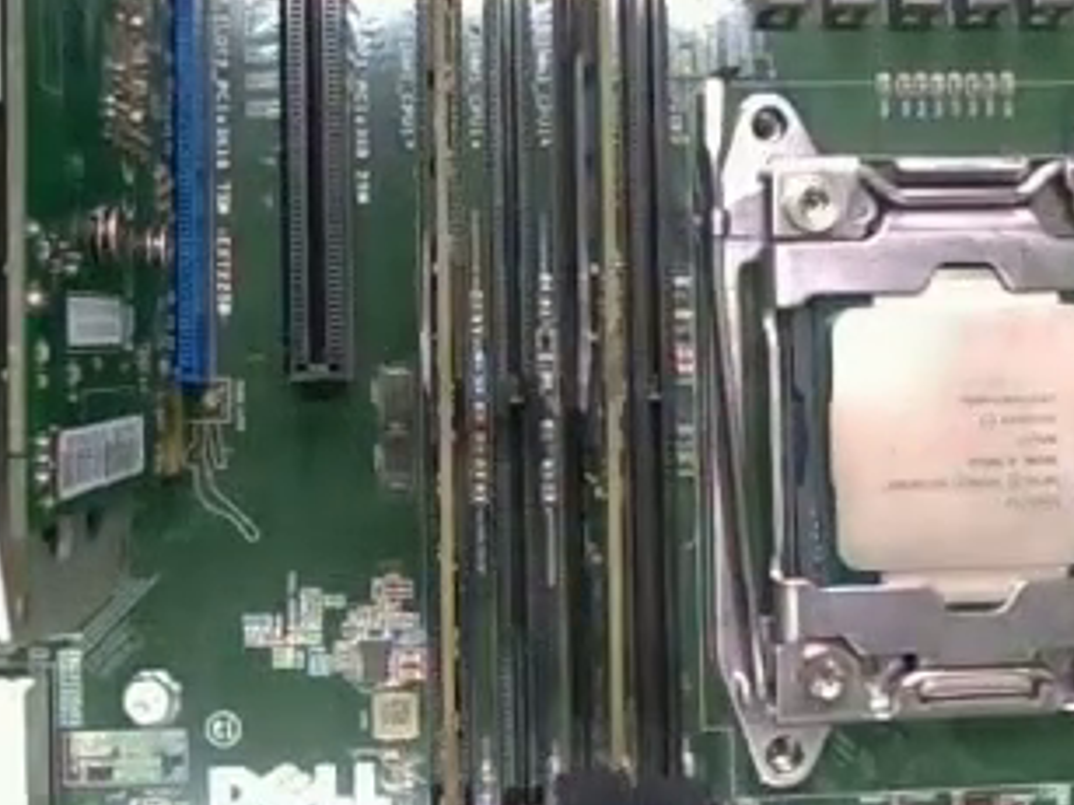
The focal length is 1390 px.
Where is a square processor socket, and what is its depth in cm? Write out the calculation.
Pixel: (977, 393)
Endpoints: (974, 274), (974, 600)
Size in pixels = 600 − 274 = 326 px
True size ≈ 4.8 cm
Depth = focal length × true size / size in pixels = 1390 × 4.8 / 326 = 20.5 cm
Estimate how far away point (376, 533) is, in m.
0.205
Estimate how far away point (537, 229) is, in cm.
20.6
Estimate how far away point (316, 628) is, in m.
0.204
